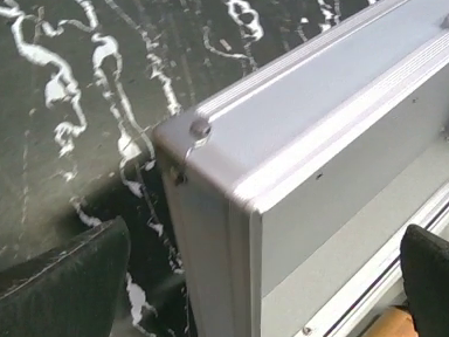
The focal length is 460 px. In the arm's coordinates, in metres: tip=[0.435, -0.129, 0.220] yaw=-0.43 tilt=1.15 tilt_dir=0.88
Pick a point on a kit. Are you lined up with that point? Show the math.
Kit: at (301, 173)
Where the gripper would land if lowered straight down: (122, 254)
Error right in the picture ≈ -0.007 m, ignoring height (the point only appears right of the landing spot because of the viewpoint)
Error up in the picture ≈ 0.015 m
Picture right, in the arm's axes = (cos(yaw), sin(yaw)) = (cos(-0.43), sin(-0.43)) = (0.909, -0.417)
Picture up, in the arm's axes = (-sin(yaw), cos(yaw)) = (0.417, 0.909)
Move = error right * picture right + error up * picture up = -0.007 * (0.909, -0.417) + 0.015 * (0.417, 0.909) = (0.000, 0.017) m
Target = tip + move = (0.435, -0.129) + (0.000, 0.017) = (0.435, -0.112) m
Length of the move = sqrt(0.000^2 + 0.017^2) = 0.017 m
Lined up (within 0.02 m)? 0.017 < 0.02, so yes
